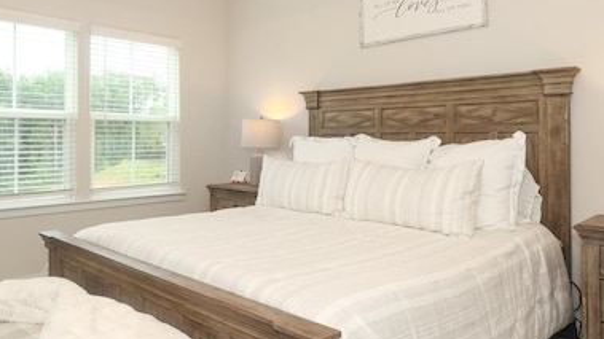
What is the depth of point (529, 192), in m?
2.910
